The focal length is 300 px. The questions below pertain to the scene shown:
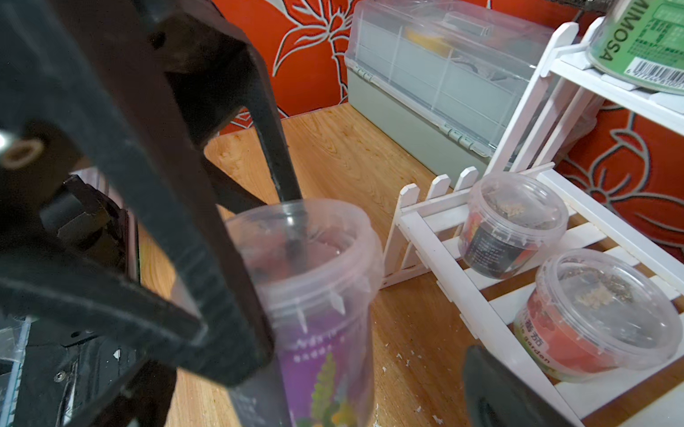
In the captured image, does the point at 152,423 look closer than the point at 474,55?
Yes

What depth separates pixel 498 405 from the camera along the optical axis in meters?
0.084

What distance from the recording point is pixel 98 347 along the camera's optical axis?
1.107ft

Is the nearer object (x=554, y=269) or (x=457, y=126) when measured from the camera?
(x=554, y=269)

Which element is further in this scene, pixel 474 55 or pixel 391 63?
pixel 391 63

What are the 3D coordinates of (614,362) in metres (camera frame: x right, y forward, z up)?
(0.153, 0.191, -0.078)

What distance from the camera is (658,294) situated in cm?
20.9

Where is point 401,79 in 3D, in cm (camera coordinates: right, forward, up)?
(10.7, 54.7, 23.2)

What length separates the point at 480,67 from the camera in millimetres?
444

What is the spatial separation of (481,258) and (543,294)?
6.7 cm

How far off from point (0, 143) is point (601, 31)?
321 millimetres

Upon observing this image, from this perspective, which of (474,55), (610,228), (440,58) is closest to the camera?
(610,228)

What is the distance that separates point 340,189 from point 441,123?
0.646ft

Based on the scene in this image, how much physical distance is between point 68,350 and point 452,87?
614 mm

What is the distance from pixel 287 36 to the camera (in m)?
0.643

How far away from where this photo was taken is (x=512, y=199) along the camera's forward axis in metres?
0.266

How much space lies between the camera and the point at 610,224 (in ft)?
1.079

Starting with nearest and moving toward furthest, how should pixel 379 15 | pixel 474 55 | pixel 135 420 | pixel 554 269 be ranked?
pixel 135 420, pixel 554 269, pixel 474 55, pixel 379 15

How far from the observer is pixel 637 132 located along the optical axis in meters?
0.501

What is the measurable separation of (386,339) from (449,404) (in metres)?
0.085

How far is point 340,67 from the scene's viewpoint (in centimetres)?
75.3

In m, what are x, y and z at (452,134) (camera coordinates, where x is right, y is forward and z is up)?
(0.174, 0.491, 0.121)

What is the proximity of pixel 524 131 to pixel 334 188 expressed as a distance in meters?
0.296
